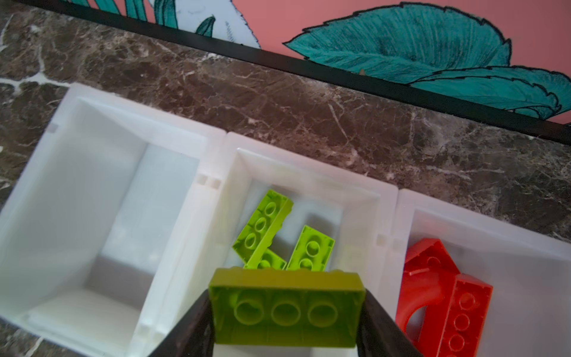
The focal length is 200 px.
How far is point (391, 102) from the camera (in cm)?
22.8
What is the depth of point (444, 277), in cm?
16.1
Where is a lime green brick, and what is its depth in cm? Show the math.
Location: (272, 308)
Endpoints: (212, 305), (360, 309)
Span in the image = sqrt((360 - 212)^2 + (309 - 305)^2) = 148 px
True span ≈ 5.6 cm
Distance = focal length * true span / span in the image = 200 * 5.6 / 148 = 7.6 cm
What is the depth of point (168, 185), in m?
0.210
